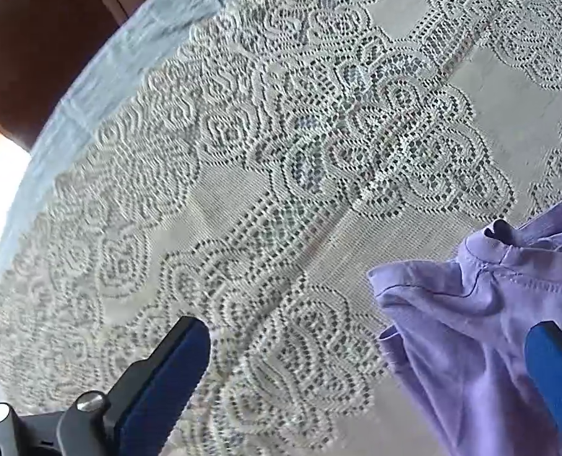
Work out how far the point at 99,29 is from the camera's viewpoint. [cm] 119.4 centimetres
For this image, is the point at 478,144 less than 9 centimetres away from the camera? No
Report the depth value at the point at 511,23. [cm] 22.5 centimetres
Relative to the camera, is the point at 559,345 nearer than the point at 429,293? Yes
In this picture, how far from the camera is the point at 401,284 in cm? 16.9 centimetres
